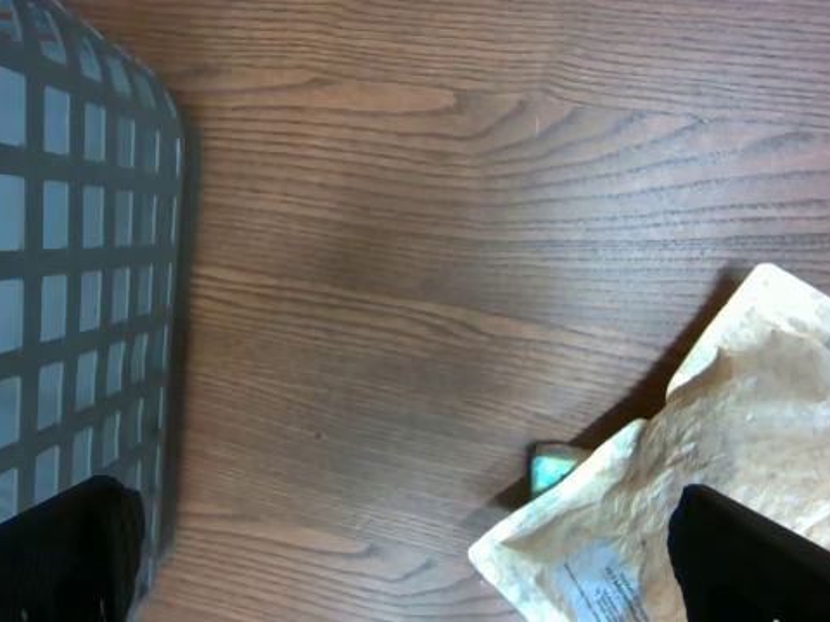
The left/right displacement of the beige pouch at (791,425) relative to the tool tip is 6.6 inches right.
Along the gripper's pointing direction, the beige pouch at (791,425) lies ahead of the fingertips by 4.8 inches.
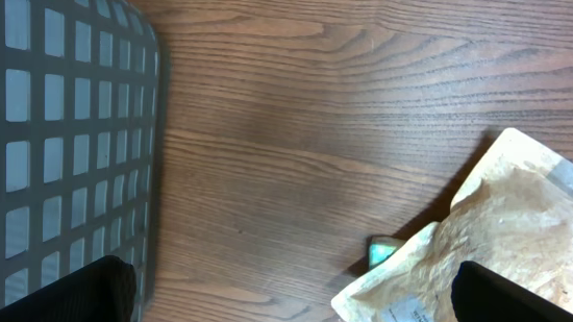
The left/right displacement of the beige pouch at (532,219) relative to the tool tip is 6.8 inches right.
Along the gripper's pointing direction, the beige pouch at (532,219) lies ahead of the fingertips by 4.9 inches.
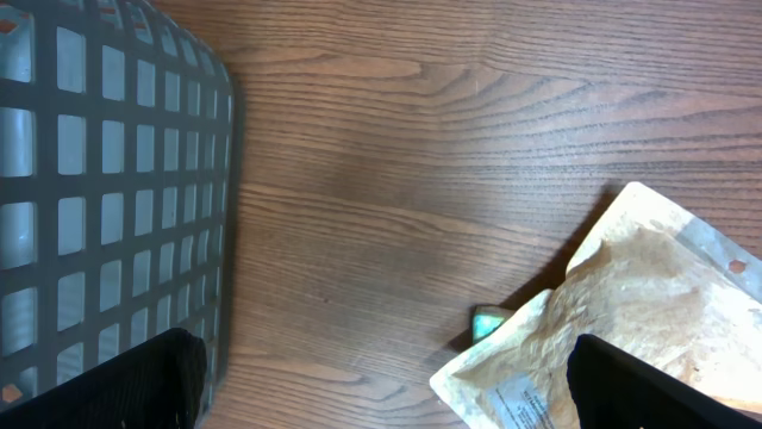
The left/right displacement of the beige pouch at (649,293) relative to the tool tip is 6.5 inches right.
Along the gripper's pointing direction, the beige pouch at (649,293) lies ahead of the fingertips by 4.8 inches.
